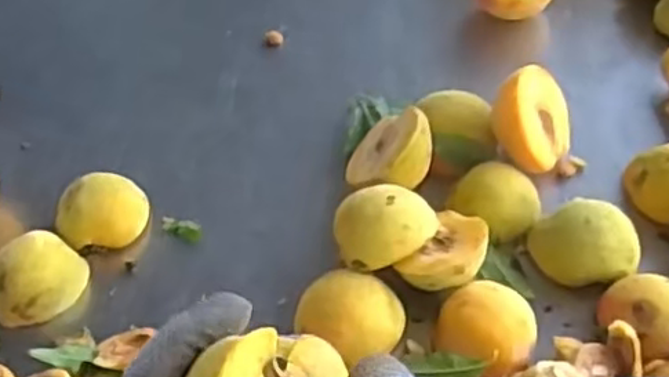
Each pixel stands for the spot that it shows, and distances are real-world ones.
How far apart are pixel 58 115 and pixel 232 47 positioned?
153mm

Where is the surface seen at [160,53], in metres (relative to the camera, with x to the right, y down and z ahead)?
(-0.147, -0.115, 0.686)

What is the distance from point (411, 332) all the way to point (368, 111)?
0.588 feet

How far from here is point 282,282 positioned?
0.528 m

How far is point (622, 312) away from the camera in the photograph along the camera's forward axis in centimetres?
47.1

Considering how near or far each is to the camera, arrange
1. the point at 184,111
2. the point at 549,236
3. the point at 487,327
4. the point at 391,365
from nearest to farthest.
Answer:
1. the point at 391,365
2. the point at 487,327
3. the point at 549,236
4. the point at 184,111

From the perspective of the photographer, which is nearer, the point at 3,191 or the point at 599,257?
the point at 599,257

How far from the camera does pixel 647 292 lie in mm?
471

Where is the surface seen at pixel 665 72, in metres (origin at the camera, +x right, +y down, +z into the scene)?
(0.243, -0.085, 0.612)

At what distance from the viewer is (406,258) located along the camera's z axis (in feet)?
1.610

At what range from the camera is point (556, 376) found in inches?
17.27

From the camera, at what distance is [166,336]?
0.287 meters

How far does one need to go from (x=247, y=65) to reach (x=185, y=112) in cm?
6.7

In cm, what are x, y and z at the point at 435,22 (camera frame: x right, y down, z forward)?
(8.3, -13.7, 67.9)

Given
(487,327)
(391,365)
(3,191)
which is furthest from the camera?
(3,191)

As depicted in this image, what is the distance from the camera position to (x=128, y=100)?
65.6 cm

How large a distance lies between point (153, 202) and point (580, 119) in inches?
12.53

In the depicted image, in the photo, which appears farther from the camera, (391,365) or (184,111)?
(184,111)

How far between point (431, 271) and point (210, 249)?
157 millimetres

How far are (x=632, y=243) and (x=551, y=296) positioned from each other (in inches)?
2.27

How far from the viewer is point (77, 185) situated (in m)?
0.551

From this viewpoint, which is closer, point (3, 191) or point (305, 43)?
point (3, 191)

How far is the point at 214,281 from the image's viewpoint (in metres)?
0.535
